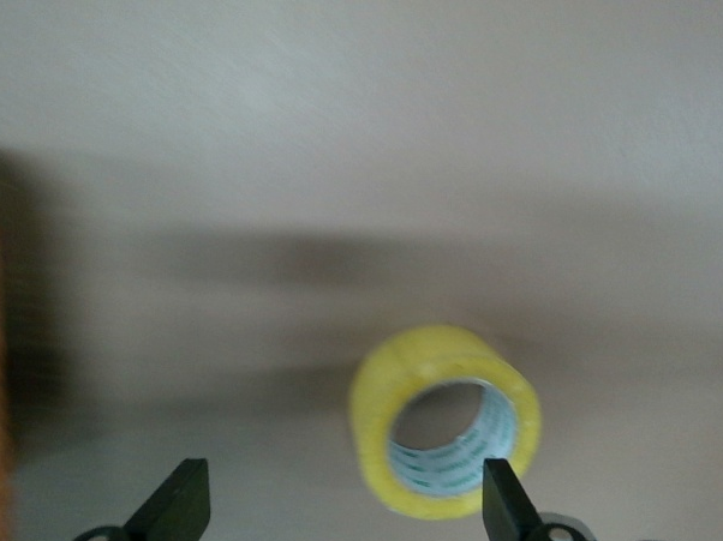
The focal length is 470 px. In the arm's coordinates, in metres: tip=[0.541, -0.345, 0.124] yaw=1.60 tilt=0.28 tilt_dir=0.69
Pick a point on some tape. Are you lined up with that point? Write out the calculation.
Tape: at (426, 485)
Spot straight below the gripper: (322, 332)
Offset right in the picture ≈ 0.057 m
Offset up in the picture ≈ -0.094 m
Picture right, in the arm's axes = (cos(yaw), sin(yaw)) = (cos(1.60), sin(1.60)) = (-0.029, 1.000)
Picture up, in the arm's axes = (-sin(yaw), cos(yaw)) = (-1.000, -0.029)
Move = offset right · picture right + offset up · picture up = 0.057 · (-0.029, 1.000) + (-0.094) · (-1.000, -0.029) = (0.092, 0.060) m
New position = tip + move = (0.541, -0.345) + (0.092, 0.060) = (0.633, -0.285) m
Distance to move = √(0.092² + 0.060²) = 0.110 m
Lined up (within 0.02 m)? 0.110 ≥ 0.02, so no
